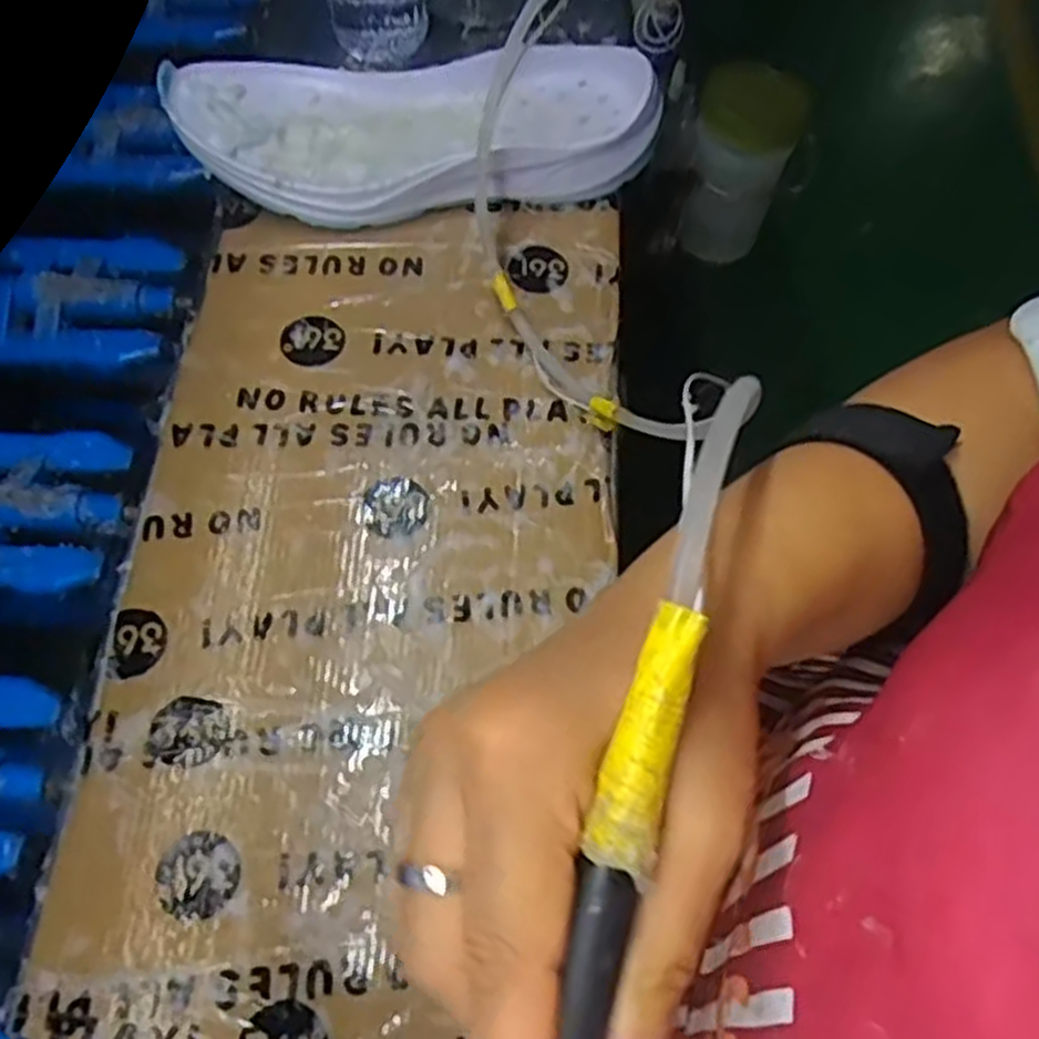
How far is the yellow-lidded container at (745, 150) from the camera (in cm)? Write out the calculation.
Opposite edges: (769, 66), (704, 261)
Real size ≈ 16.0 cm
Size in the image = √((769 - 704)² + (261 - 66)²) = 206 px
Focal length ≈ 870 px
Distance from the camera = focal length × real size / size in the image = 870 × 16.0 / 206 = 67.6 cm
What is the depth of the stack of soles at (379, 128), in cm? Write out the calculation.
Opposite edges: (183, 144), (661, 125)
Real size ≈ 28.0 cm
Size in the image = √((661 - 183)² + (144 - 125)²) = 478 px
Distance from the camera = focal length × real size / size in the image = 870 × 28.0 / 478 = 51.0 cm
